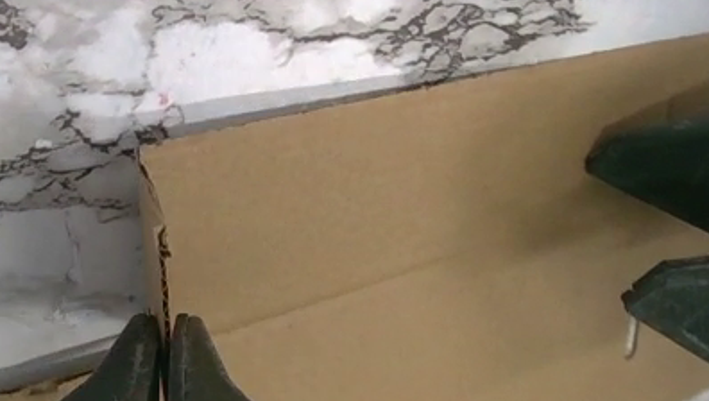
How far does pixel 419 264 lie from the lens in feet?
0.708

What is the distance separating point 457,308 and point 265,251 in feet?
0.228

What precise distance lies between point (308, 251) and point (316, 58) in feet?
0.153

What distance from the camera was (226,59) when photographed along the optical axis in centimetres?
16.6

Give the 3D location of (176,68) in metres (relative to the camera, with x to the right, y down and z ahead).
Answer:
(-0.037, -0.028, 0.160)

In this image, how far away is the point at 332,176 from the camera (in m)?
0.190

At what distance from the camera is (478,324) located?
0.237 metres

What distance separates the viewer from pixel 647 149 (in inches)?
9.35

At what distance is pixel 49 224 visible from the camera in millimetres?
152

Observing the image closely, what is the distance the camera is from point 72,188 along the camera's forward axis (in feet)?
0.502

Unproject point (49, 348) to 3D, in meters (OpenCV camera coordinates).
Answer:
(-0.066, 0.032, 0.159)

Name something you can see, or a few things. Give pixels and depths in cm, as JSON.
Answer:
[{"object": "cardboard", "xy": [407, 206], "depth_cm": 20.7}]

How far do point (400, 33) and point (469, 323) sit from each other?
0.090 metres

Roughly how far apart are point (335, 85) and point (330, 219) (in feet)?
0.108

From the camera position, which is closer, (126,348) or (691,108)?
(126,348)

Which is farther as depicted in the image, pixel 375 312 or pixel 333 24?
pixel 375 312

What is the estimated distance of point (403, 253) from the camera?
0.693ft

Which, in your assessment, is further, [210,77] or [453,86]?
[453,86]
